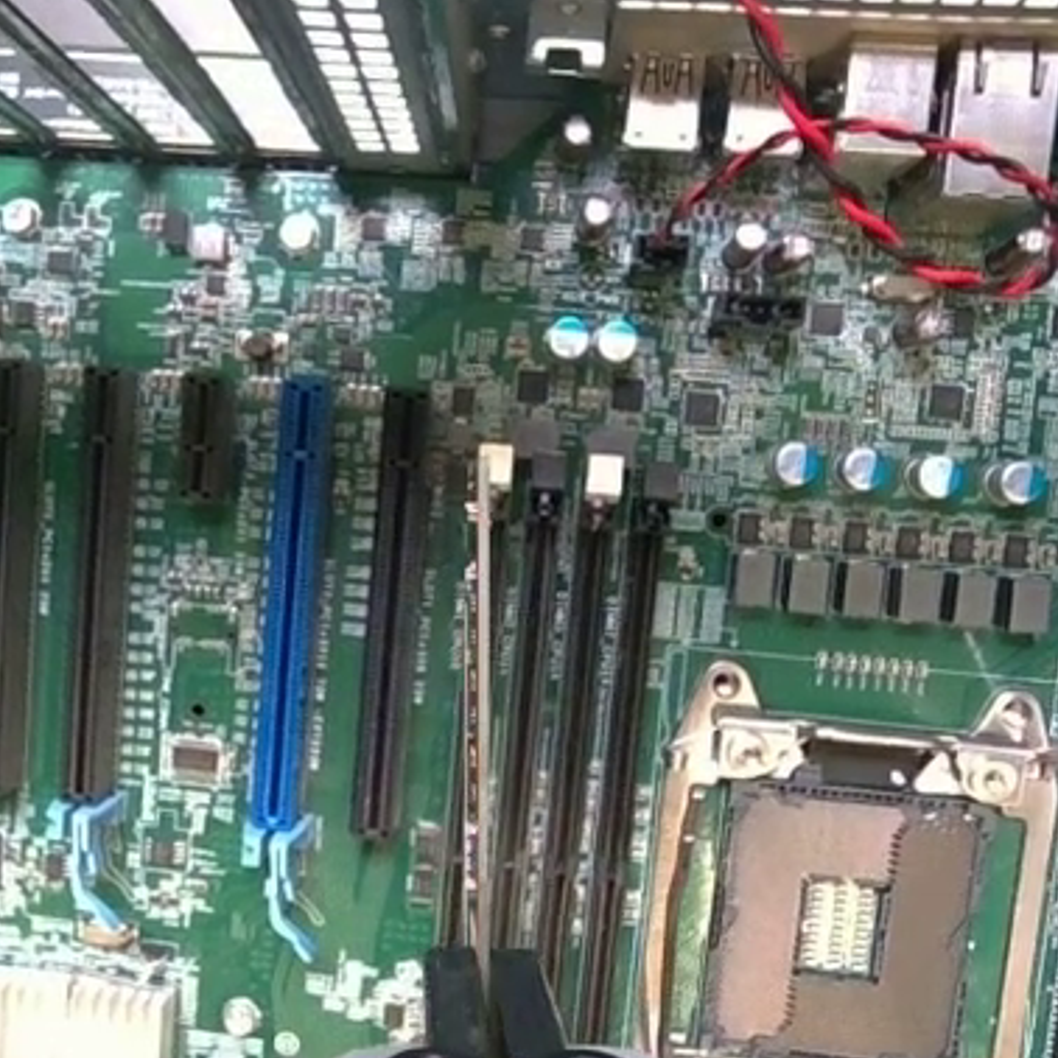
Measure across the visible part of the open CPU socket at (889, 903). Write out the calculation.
Physical size ≈ 7.8 cm
Endpoints: (655, 879), (1045, 920)
Apparent size = sqrt((1045 - 655)^2 + (920 - 879)^2) = 392 px
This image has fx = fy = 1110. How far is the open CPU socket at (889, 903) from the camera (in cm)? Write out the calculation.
Distance from the camera = focal length * physical size / apparent size = 1110 * 7.8 / 392 = 22.1 cm
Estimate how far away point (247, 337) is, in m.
0.225
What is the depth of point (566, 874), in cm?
22.7
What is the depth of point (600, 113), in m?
0.214
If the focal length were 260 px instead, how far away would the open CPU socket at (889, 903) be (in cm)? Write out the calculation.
Distance from the camera = focal length * physical size / apparent size = 260 * 7.8 / 392 = 5.2 cm
